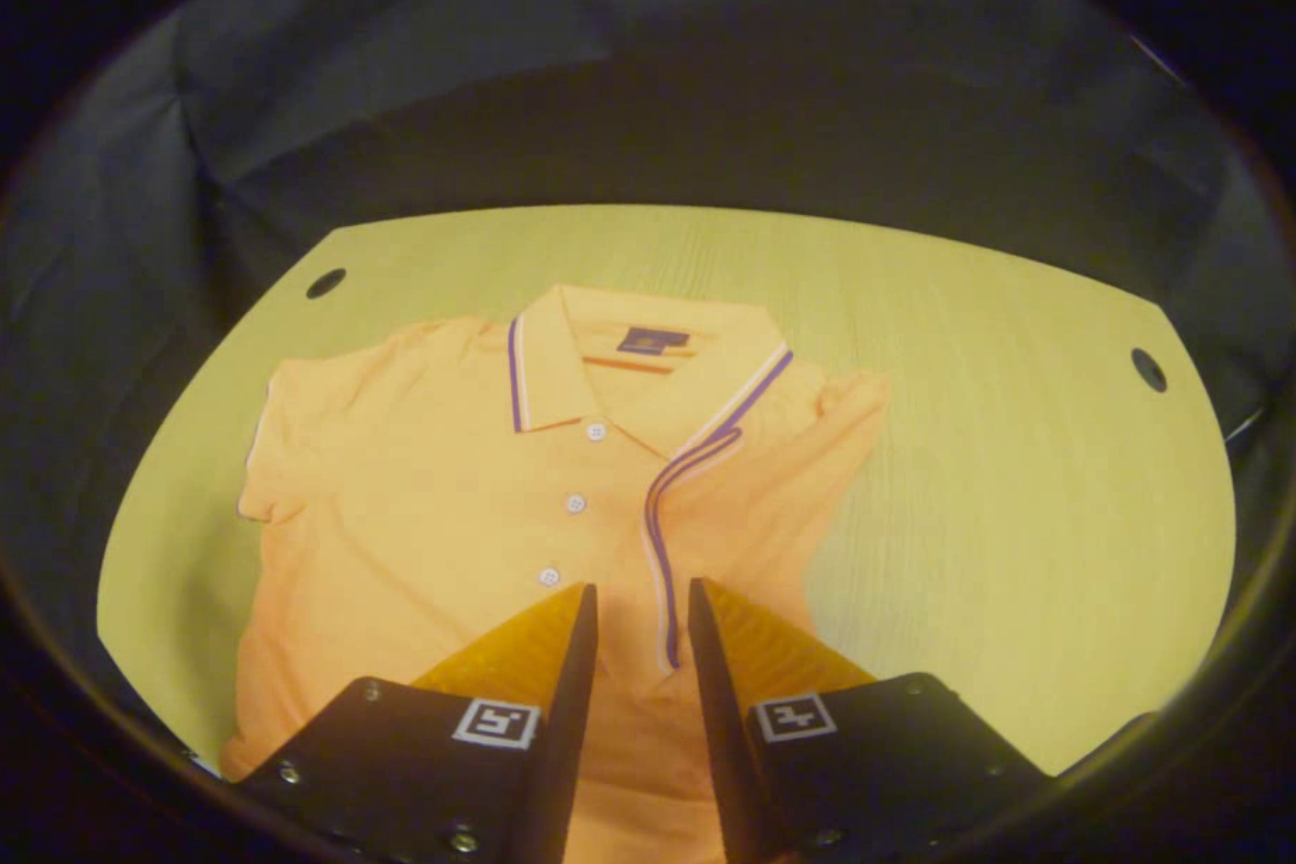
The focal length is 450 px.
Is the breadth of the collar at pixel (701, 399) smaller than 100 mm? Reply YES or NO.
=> NO
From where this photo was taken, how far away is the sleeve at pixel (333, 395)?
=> 272 mm or so.
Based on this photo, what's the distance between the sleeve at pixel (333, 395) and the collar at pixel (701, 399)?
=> Just about 257 mm.
